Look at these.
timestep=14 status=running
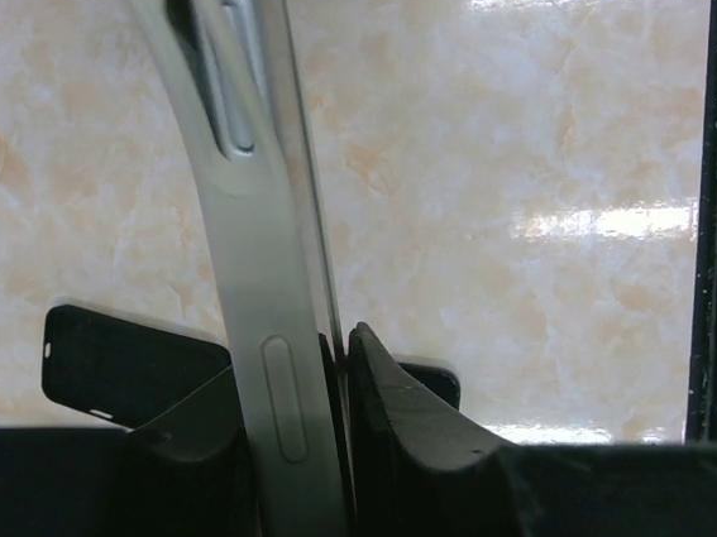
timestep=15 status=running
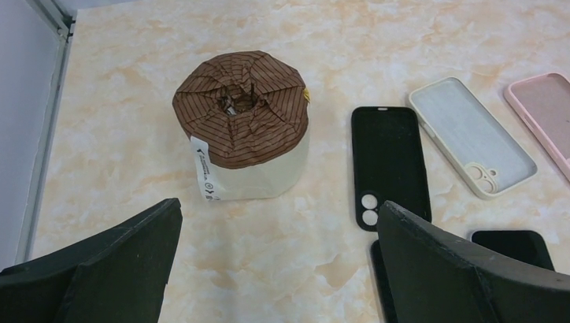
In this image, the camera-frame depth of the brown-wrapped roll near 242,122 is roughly 287mm.
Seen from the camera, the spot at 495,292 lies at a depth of 68mm.
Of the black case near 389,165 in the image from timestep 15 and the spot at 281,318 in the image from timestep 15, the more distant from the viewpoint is the black case near 389,165 in the image from timestep 15.
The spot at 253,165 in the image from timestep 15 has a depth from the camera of 286mm.
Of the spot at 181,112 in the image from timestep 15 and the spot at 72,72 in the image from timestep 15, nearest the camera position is the spot at 181,112 in the image from timestep 15.
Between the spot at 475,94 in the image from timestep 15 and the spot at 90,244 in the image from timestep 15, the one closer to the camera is the spot at 90,244 in the image from timestep 15.
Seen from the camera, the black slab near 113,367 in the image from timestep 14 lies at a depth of 385mm.
